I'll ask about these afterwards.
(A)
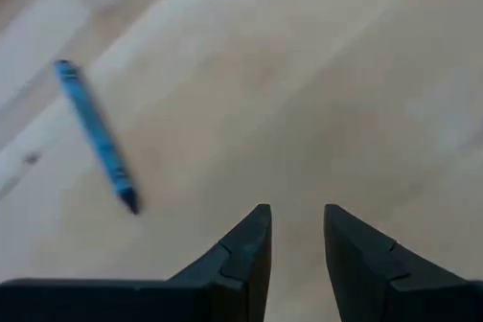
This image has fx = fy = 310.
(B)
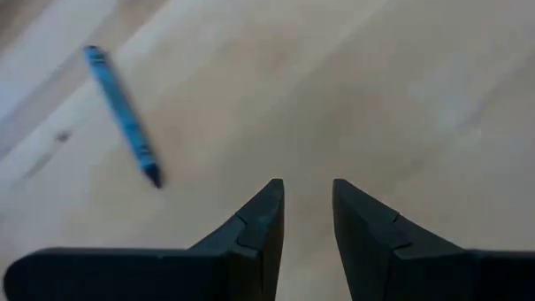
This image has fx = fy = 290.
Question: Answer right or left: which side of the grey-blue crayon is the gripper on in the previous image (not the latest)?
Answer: right

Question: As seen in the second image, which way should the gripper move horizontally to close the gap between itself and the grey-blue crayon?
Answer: left

